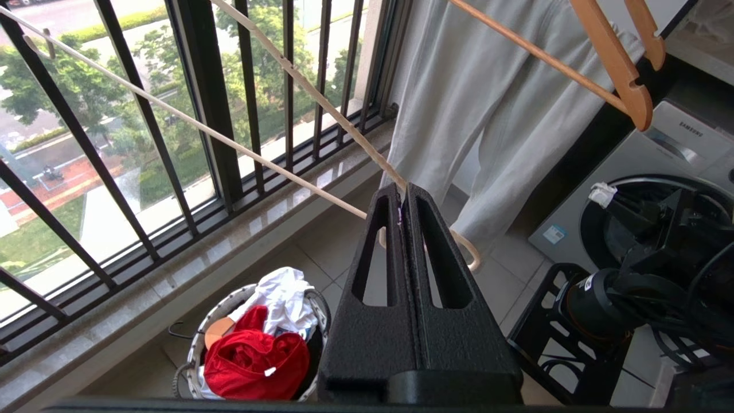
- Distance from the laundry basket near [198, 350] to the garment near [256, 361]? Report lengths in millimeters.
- roughly 198mm
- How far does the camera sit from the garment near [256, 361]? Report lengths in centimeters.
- Its depth is about 92.6cm.
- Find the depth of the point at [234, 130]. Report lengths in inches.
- Close to 43.3in.
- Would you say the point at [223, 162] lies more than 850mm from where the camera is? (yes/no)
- Yes.
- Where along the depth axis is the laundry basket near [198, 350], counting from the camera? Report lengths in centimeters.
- Maybe 100.7cm.
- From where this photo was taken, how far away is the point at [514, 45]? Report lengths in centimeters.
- 69.1cm or so.
